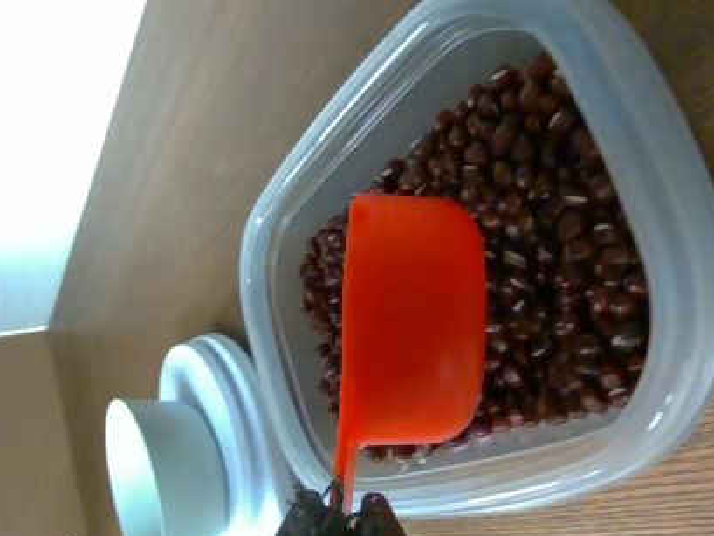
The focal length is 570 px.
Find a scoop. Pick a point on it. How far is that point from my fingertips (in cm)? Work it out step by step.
Where the fingertips would meet: at (350, 521), depth ≈ 9.5 cm
Scoop: at (412, 299), depth ≈ 9.9 cm
Ahead = object depth − fingertip depth = 9.9 − 9.5 = 0.4 cm
Right of the fingertips ≈ 1.1 cm
Down from the fingertips ≈ -3.7 cm
Distance = √(ahead² + right² + down²) = √(0.4² + 1.1² + (-3.7)²) = 3.9 cm
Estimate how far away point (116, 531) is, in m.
0.833
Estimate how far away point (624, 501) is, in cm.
18.6
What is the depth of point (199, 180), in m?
0.435
